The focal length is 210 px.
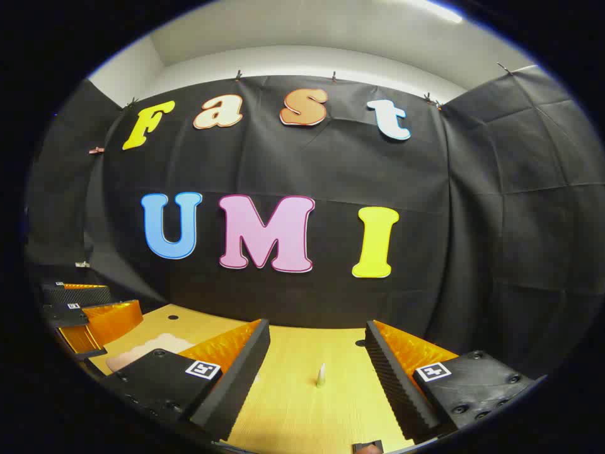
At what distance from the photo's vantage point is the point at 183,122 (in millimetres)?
646

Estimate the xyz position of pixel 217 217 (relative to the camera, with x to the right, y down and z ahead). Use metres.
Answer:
(-0.300, -0.038, 0.673)

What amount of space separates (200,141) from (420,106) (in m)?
0.950

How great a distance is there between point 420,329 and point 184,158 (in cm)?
129.3

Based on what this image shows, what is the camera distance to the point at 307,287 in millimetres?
678

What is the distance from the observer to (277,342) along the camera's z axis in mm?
577

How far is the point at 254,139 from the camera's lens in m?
0.637

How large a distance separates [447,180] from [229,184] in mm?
840

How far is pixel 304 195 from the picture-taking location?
65.4 centimetres

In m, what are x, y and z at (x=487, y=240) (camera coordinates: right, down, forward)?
(0.657, 0.050, 0.495)

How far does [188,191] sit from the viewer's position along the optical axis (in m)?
0.663

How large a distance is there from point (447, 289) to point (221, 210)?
0.927m

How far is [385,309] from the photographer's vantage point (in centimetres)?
67.9

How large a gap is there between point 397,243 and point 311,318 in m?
0.444

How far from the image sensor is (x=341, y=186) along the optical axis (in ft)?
2.151

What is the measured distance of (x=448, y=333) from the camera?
555mm

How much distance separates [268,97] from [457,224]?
0.932 metres

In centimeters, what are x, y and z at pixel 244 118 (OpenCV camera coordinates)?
(-22.6, -46.2, 63.7)
